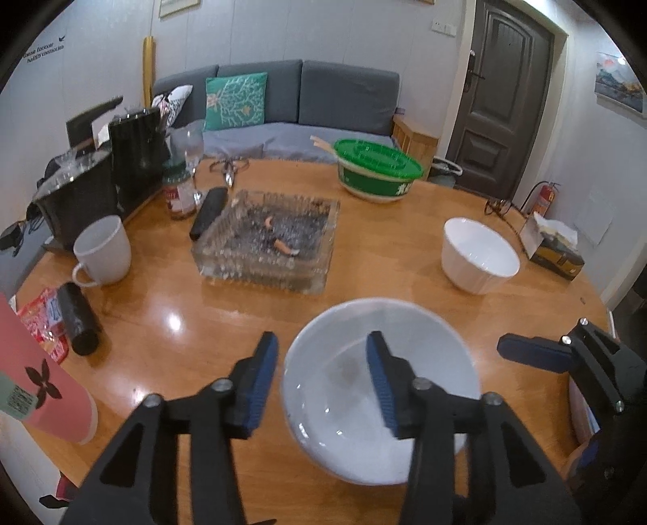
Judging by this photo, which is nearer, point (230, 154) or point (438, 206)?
point (438, 206)

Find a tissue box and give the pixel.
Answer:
(554, 246)

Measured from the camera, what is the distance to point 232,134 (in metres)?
1.131

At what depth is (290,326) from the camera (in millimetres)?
235

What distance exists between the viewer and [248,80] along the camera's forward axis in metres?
1.124

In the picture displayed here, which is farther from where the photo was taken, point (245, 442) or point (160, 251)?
point (160, 251)

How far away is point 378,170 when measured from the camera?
1.204 feet

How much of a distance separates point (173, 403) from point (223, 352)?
0.475 ft

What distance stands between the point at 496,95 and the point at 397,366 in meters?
2.280

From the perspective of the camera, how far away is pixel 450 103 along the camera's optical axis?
4.049 ft

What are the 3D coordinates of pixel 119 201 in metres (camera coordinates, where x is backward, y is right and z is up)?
(-0.346, -0.394, 0.139)

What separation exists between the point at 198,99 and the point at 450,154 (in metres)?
1.970

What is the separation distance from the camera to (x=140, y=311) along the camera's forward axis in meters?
0.221

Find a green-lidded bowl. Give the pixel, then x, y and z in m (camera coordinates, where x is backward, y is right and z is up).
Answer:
(378, 169), at (-0.367, 0.090, 0.167)

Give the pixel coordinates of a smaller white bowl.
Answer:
(478,254)

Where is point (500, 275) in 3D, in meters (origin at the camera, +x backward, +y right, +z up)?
(-0.227, 0.200, -0.003)

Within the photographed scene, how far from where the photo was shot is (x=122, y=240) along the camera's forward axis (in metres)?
0.229

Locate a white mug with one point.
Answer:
(103, 251)

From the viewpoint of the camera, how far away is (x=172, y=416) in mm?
62

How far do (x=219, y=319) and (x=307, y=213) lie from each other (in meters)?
0.189

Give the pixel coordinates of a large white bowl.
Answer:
[337, 397]

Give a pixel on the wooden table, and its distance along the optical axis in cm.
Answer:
[169, 323], 21.8 cm

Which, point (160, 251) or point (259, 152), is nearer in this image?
point (160, 251)
